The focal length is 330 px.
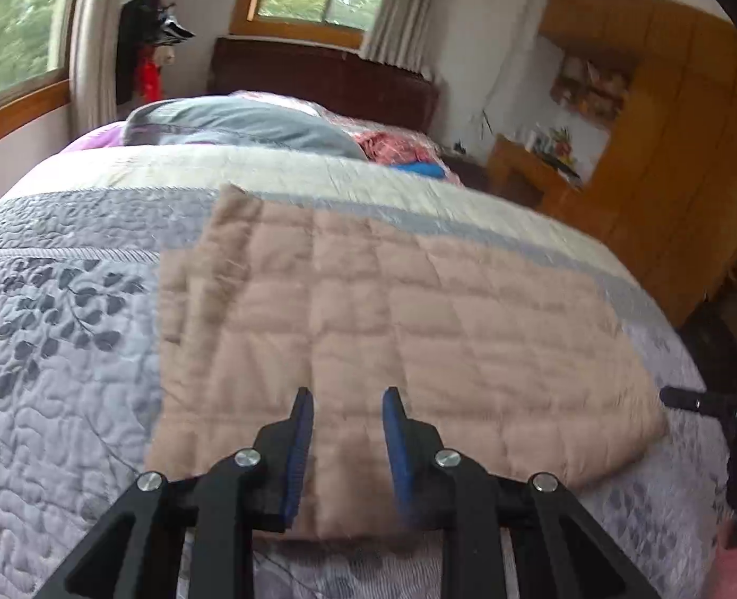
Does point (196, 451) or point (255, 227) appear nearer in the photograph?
point (196, 451)

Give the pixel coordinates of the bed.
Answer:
[28,396]

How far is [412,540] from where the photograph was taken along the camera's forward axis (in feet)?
0.477

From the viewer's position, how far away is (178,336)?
16.6 centimetres

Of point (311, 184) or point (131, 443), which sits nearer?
point (131, 443)

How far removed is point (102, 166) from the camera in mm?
359

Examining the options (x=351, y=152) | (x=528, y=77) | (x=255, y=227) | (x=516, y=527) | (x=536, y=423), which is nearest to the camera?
(x=516, y=527)

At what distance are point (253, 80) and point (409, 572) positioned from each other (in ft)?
8.662

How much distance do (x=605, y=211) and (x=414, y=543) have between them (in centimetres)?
209.6

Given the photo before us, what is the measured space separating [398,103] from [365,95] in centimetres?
26.6

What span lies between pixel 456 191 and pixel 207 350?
22.37 inches

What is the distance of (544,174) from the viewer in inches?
79.96

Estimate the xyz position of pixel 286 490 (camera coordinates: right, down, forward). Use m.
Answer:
(-0.019, 0.046, 0.066)

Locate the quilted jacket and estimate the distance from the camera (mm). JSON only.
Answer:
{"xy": [400, 321], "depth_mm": 212}

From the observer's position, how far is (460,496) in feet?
0.202

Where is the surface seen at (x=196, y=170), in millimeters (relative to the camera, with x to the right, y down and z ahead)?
(-246, -193, 397)

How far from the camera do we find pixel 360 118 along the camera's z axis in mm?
2246

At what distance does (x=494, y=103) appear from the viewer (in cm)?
232.6

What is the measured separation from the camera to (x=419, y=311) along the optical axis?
22.4 centimetres
